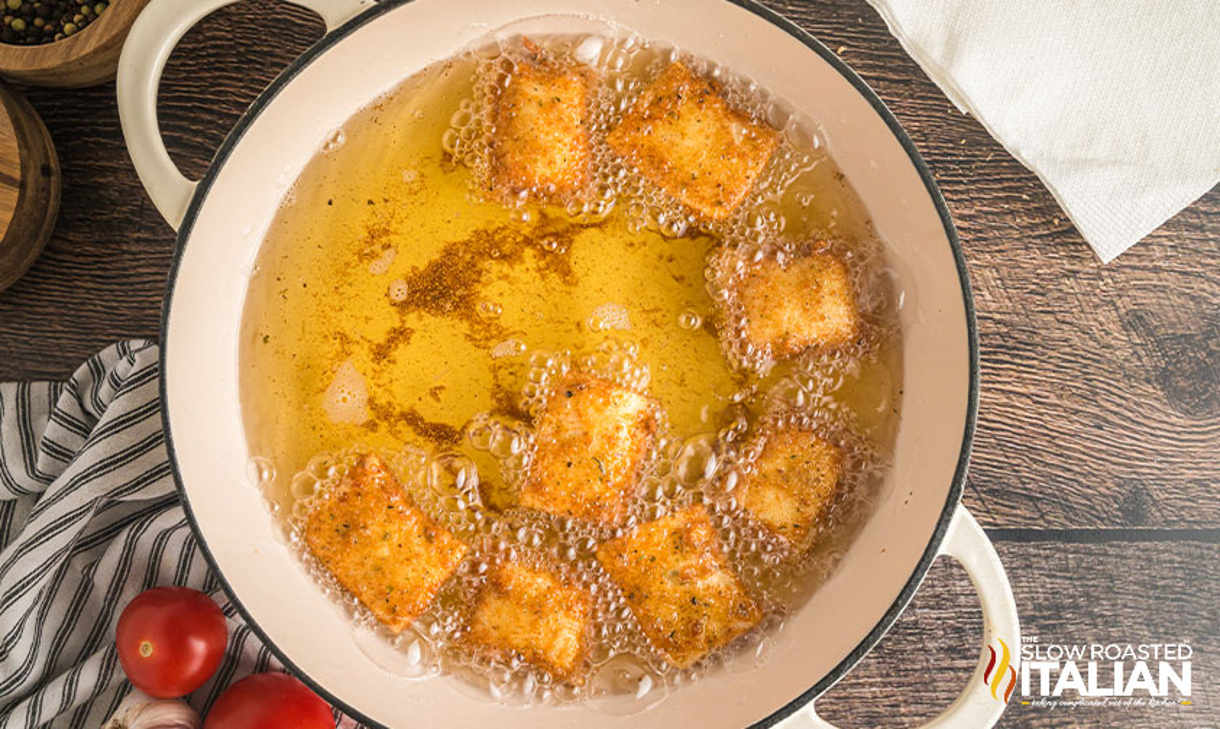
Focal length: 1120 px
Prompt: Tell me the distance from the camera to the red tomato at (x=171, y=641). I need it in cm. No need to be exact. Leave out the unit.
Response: 38

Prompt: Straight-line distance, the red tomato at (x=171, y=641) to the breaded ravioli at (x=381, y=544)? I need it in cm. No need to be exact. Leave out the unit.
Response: 8

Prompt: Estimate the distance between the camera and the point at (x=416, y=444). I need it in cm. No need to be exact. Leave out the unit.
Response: 41

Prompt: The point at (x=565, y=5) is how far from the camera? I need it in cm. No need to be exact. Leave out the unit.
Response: 40

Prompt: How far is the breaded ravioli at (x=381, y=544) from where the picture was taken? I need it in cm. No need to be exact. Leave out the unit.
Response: 40

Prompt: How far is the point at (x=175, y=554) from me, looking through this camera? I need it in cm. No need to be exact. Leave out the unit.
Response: 41

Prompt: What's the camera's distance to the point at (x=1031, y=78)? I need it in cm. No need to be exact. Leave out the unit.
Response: 41

